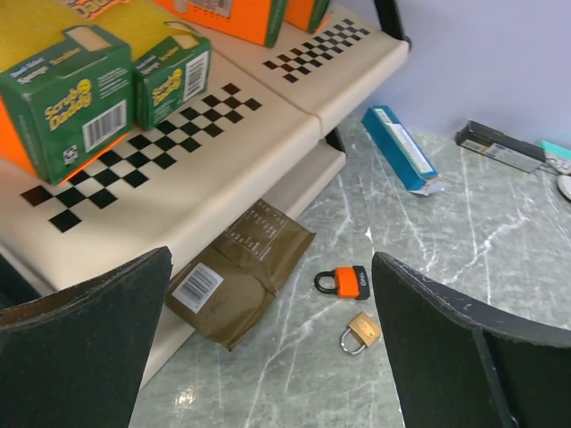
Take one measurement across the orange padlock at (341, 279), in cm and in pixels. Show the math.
Physical span ≈ 4.2 cm
Opposite edges: (341, 267), (341, 298)
Span in pixels = 298 − 267 = 31 px
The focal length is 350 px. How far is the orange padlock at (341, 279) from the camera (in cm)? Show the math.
Distance = focal length × physical span ÷ span in pixels = 350 × 4.2 ÷ 31 = 47.4 cm
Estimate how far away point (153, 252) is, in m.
0.14
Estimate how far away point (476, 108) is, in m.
0.72
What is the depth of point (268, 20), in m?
0.33
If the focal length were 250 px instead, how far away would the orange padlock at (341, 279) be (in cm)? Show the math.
Distance = focal length × physical span ÷ span in pixels = 250 × 4.2 ÷ 31 = 33.9 cm
